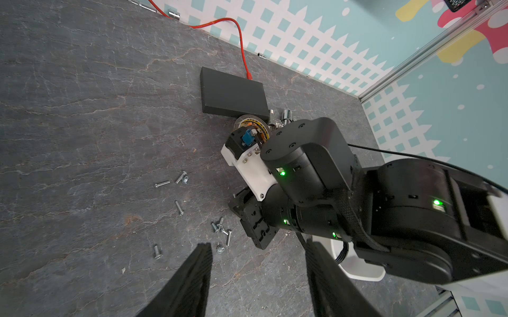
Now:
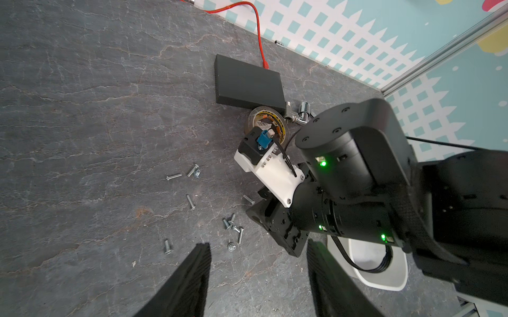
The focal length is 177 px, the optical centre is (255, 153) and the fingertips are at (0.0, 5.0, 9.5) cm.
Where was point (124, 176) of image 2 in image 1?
[113, 185]
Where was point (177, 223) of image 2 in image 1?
[166, 228]
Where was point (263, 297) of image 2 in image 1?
[252, 296]
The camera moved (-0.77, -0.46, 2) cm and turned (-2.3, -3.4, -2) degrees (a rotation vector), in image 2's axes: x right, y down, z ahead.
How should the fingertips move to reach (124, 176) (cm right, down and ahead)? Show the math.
In image 1: (113, 185)
Lens distortion: small
Without the rotation = (113, 185) rotated by (2.3, 3.4, 2) degrees = (129, 172)
Parallax in x = 129 - 124 = 5 px, too small to triangulate
Depth by eye ≈ 25.0 cm
Right of the camera ≈ -18.6 cm
Down from the camera ≈ 3.0 cm
From the fingertips = (right, down, depth) - fingertips = (-18.6, 3.0, 25.0) - (0.0, 5.0, 9.5) = (-18.6, -2.0, 15.5) cm
Between the fingers? no
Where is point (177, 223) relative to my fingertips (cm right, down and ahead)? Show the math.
In image 1: (166, 228)
Lens distortion: small
Without the rotation = (166, 228) rotated by (2.3, 3.4, 2) degrees = (178, 215)
Parallax in y = 215 - 223 = -8 px, too small to triangulate
Depth by eye ≈ 25.8 cm
Right of the camera ≈ -11.4 cm
Down from the camera ≈ 9.5 cm
From the fingertips = (right, down, depth) - fingertips = (-11.4, 9.5, 25.8) - (0.0, 5.0, 9.5) = (-11.4, 4.5, 16.3) cm
Between the fingers? no
